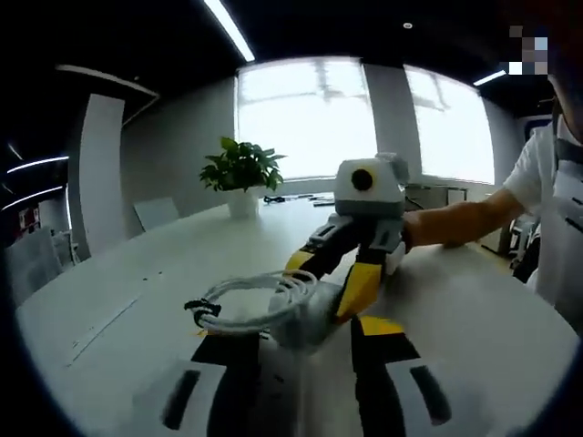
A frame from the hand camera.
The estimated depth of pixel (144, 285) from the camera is 24 centimetres.
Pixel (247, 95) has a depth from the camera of 202 centimetres.
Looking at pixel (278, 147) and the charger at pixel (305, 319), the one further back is pixel (278, 147).
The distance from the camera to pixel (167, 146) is 209 centimetres.
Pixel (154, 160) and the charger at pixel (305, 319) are 318 centimetres apart.
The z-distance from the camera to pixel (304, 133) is 213 centimetres.
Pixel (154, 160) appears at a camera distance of 214 centimetres.
